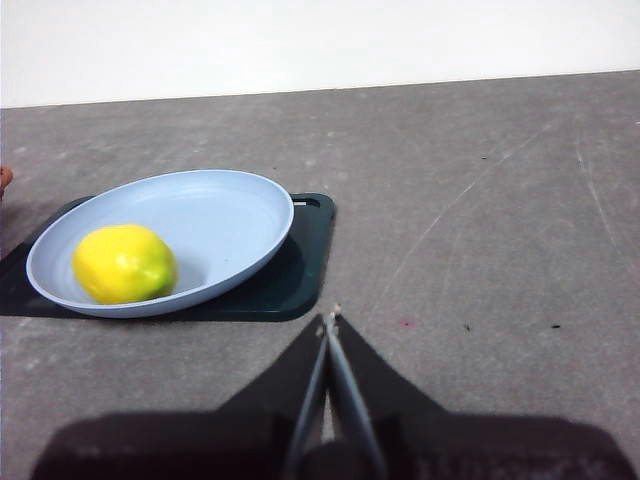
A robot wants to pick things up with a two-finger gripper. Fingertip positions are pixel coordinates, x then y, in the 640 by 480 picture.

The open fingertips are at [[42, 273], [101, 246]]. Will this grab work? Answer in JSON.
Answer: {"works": false, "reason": "slips"}

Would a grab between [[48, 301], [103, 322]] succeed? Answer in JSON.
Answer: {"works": false, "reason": "too_narrow"}

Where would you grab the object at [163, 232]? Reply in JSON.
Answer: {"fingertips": [[26, 303], [89, 269]]}

